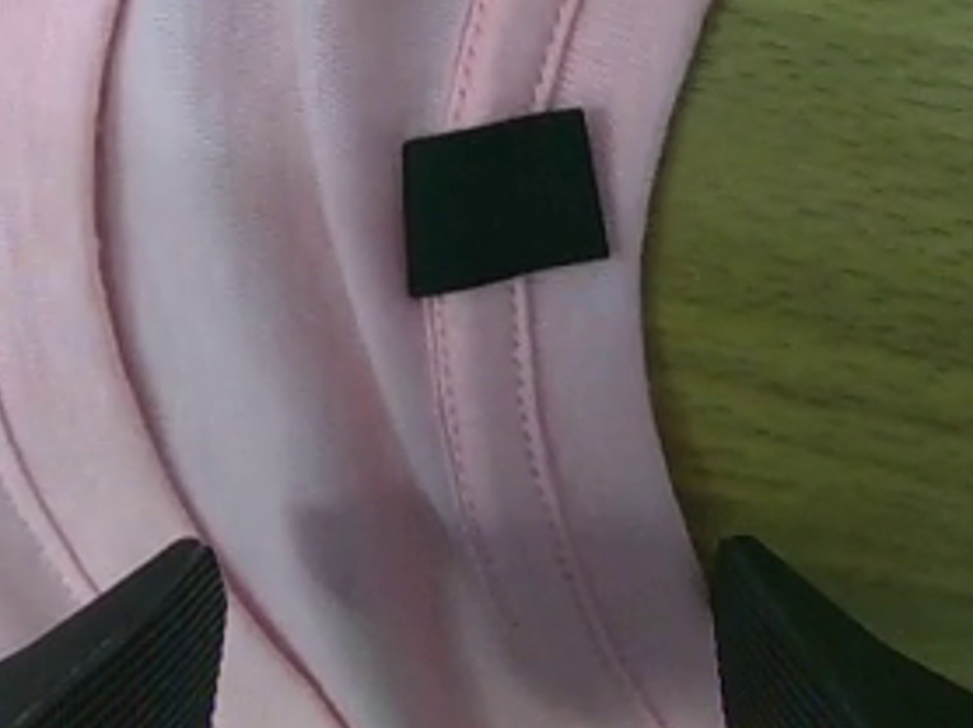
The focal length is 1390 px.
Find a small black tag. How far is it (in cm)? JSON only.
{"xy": [505, 201], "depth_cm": 14.3}
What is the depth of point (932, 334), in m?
0.141
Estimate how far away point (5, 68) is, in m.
0.152
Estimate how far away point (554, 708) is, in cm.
16.4
